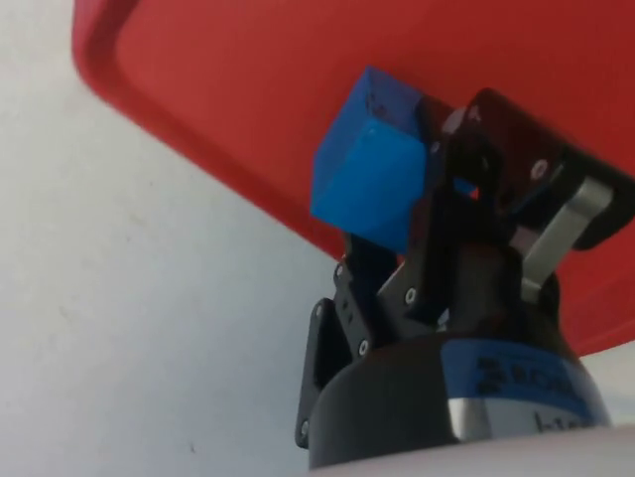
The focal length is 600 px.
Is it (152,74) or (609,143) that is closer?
(152,74)

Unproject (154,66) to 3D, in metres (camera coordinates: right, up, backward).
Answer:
(-0.080, 0.088, -0.293)

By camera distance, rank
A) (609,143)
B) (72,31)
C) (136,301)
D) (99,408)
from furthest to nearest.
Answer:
(99,408) > (136,301) > (609,143) > (72,31)

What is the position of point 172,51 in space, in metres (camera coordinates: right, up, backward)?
(-0.070, 0.094, -0.288)

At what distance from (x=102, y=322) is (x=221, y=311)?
8.2 cm

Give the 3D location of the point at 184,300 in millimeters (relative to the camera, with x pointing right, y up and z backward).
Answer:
(-90, -34, -402)

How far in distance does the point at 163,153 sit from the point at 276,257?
95mm

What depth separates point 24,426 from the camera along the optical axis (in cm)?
49.2

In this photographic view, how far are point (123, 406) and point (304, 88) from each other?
12.04 inches

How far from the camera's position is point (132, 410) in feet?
1.575

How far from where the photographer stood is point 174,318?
41.3 cm

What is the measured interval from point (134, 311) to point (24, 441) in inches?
7.67

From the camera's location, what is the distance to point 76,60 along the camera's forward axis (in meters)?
0.280

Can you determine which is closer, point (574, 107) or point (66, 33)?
point (66, 33)

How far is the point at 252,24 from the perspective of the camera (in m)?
0.281

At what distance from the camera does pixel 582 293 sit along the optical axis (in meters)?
0.395

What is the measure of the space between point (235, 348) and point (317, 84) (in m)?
0.212

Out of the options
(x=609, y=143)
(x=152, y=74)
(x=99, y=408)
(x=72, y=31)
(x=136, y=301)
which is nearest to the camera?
(x=72, y=31)

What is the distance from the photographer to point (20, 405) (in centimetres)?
47.4

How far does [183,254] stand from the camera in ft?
1.232

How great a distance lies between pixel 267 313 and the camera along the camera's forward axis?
0.411m

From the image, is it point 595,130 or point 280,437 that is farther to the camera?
point 280,437

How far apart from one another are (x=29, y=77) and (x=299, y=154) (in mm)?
138
